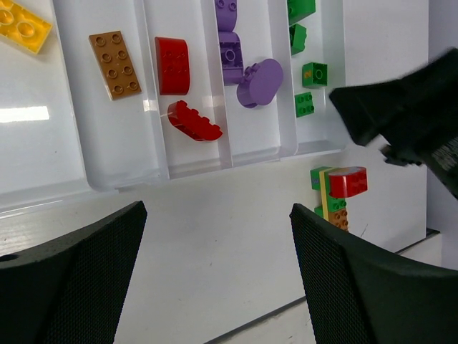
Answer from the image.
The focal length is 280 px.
If the green brick at (313, 72) rolls and bumps the yellow studded plastic brick at (24, 28), does the yellow studded plastic brick at (24, 28) get pushed left or right as the camera sees it? Format: JSON -> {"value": "left"}
A curtain drawn across the picture starting from the left side would cover which first, the green brick at (313, 72) or the yellow studded plastic brick at (24, 28)? Format: JSON -> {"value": "the yellow studded plastic brick"}
If depth is the z coordinate along the optical axis, pointing away from the lens, is the depth of the yellow studded plastic brick at (24, 28) lower than that of the green brick at (313, 72)? Format: JSON -> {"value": "yes"}
